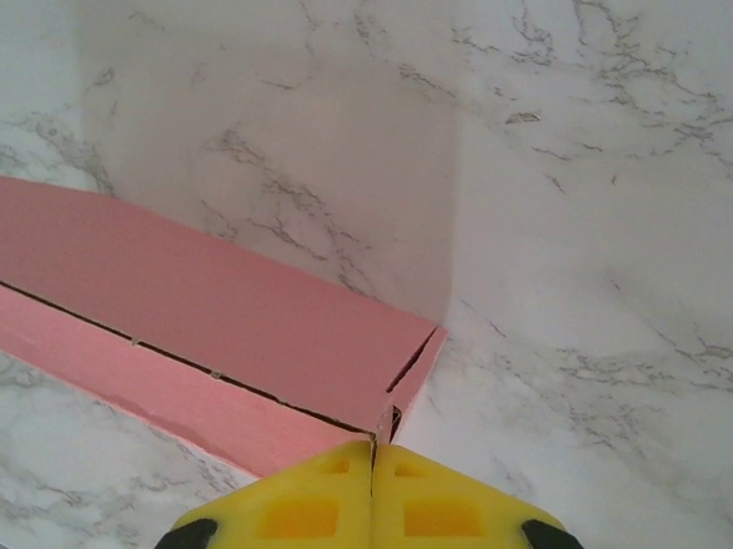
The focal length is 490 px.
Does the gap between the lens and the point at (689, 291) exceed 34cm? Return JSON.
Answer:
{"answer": false}
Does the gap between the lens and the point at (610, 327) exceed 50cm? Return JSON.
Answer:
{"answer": false}
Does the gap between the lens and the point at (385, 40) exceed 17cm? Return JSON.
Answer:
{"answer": true}
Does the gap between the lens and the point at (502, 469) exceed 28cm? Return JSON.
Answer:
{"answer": false}
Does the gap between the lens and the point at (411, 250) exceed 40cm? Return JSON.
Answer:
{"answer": false}
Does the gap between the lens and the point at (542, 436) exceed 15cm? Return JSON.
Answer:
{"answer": true}
